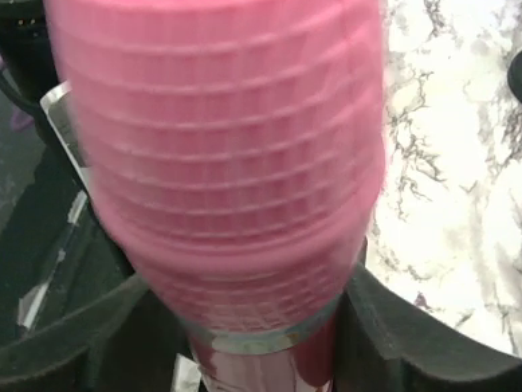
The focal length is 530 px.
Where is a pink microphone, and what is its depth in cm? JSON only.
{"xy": [212, 4], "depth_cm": 5.7}
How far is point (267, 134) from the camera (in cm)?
6.7
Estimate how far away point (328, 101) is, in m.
0.07
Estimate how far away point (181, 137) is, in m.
0.07
